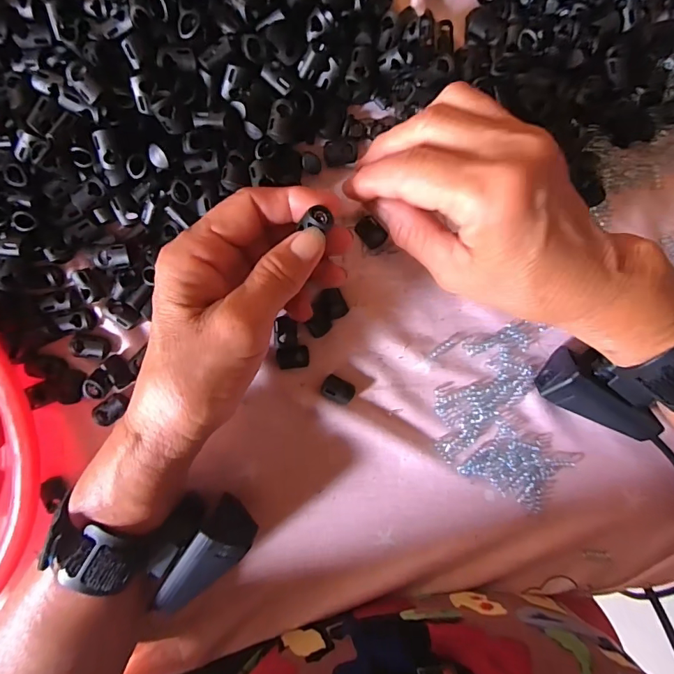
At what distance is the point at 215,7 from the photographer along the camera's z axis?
22.6 centimetres

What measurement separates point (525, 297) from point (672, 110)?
17.7cm

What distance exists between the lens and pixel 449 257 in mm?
215

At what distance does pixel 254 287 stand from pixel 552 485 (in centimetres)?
23.7

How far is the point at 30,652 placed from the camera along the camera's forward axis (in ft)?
0.702

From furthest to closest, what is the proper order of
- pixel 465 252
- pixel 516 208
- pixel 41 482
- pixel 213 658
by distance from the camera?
1. pixel 213 658
2. pixel 41 482
3. pixel 465 252
4. pixel 516 208

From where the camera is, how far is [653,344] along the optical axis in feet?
0.692

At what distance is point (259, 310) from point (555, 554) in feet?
0.863

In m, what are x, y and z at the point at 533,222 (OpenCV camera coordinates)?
(0.084, -0.049, 0.185)

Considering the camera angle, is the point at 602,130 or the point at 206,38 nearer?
the point at 206,38

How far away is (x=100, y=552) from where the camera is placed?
8.10 inches

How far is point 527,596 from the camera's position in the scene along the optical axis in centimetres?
28.9

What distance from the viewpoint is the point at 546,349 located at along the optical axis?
11.24 inches

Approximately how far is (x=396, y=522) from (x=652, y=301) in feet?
0.644

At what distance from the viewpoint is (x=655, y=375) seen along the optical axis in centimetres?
21.9

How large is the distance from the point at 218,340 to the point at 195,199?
104 mm

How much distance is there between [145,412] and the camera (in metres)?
0.190

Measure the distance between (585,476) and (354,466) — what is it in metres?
0.156

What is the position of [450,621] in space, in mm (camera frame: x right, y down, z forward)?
(65, 164, 250)

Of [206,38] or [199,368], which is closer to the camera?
[199,368]

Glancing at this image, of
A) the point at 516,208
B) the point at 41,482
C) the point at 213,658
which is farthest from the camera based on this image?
the point at 213,658

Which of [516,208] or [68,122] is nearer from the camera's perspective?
[516,208]

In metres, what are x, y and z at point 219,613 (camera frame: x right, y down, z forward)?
(-0.079, 0.186, 0.291)
